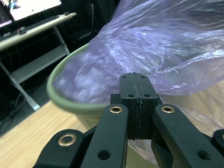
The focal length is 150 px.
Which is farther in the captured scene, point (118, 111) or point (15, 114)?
point (15, 114)

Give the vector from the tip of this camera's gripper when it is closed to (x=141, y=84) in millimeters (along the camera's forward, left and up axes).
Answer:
(-17, -2, 7)

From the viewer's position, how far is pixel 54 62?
2249 millimetres

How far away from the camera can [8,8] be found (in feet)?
5.290

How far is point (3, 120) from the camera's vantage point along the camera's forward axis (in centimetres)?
172.3

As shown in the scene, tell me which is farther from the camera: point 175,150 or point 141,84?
point 141,84

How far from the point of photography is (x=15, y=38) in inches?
56.18

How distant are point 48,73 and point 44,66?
0.262m

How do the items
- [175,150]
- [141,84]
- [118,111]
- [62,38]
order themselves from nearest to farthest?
1. [175,150]
2. [118,111]
3. [141,84]
4. [62,38]

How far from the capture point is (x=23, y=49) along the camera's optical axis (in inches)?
74.01

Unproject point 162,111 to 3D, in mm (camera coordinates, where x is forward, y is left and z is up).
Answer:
(73, -25, -14)

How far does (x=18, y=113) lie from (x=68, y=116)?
1.611 meters

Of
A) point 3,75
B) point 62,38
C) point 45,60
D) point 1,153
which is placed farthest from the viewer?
point 62,38

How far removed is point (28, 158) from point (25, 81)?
1884 millimetres

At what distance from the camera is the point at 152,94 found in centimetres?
8.5

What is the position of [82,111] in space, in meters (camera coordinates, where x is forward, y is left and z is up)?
(0.147, 0.028, -0.026)

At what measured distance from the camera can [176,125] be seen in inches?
2.42

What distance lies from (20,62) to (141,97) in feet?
7.016

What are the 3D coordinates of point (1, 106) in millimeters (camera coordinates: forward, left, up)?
(1580, 1111, -229)

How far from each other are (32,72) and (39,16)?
681 millimetres

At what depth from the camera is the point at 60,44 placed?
2.102 meters

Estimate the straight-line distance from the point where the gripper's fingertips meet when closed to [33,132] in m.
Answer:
0.434

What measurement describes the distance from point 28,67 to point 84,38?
0.765 meters

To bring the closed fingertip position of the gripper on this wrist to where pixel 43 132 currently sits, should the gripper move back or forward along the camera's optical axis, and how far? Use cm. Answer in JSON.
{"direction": "forward", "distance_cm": 32.1}

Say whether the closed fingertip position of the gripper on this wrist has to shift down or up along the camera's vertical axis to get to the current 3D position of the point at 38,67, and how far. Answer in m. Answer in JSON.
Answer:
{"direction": "up", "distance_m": 0.211}

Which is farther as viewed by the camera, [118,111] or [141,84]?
[141,84]

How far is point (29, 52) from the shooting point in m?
1.937
